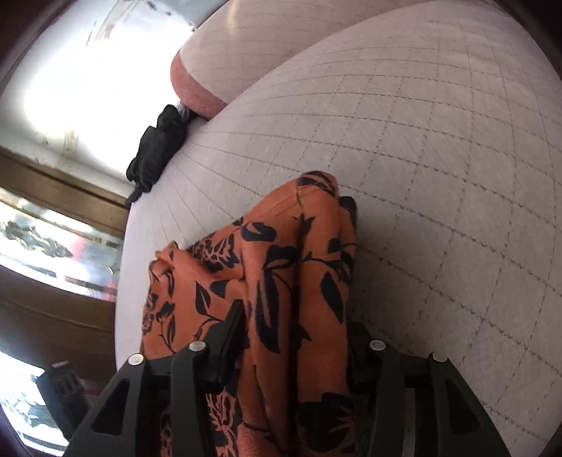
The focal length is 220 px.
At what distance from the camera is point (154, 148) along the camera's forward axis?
1.473 feet

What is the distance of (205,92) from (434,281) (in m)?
0.560

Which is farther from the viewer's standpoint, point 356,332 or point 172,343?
point 172,343

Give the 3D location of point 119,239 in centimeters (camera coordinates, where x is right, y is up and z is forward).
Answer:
(-90.8, 3.6, 93.3)

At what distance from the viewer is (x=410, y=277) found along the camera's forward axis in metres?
0.104

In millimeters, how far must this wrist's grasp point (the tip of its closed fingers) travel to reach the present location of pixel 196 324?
71

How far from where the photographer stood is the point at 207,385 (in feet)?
0.202

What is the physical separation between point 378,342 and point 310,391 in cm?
3.3

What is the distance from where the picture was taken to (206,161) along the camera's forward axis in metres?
0.339

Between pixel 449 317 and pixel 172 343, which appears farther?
pixel 172 343

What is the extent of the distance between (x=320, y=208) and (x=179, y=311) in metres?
0.146

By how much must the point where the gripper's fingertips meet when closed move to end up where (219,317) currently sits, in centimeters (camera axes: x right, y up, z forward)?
(-4.4, -1.0, 0.1)

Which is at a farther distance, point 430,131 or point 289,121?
point 289,121

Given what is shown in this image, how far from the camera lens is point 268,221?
0.105 m

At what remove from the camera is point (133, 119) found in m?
0.652

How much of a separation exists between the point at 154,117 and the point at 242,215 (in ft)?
2.878

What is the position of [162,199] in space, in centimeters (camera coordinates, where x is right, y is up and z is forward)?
(-28.9, 11.2, 44.4)

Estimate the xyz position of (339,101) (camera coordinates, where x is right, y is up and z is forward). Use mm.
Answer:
(55, 148, 178)

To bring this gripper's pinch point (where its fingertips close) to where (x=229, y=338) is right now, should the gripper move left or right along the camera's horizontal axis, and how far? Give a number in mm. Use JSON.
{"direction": "left", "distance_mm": 23}

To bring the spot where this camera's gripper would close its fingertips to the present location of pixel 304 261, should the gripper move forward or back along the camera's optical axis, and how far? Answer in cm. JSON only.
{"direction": "back", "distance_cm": 3.6}

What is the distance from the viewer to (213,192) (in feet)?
0.906

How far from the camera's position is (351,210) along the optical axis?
109 millimetres

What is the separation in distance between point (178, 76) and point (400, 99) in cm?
53.5

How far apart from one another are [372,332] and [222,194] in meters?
0.226

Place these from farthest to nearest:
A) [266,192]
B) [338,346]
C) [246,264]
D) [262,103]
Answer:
[262,103] > [266,192] > [246,264] > [338,346]

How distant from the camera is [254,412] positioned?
0.213ft

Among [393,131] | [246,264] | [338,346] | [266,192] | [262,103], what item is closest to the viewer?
[338,346]
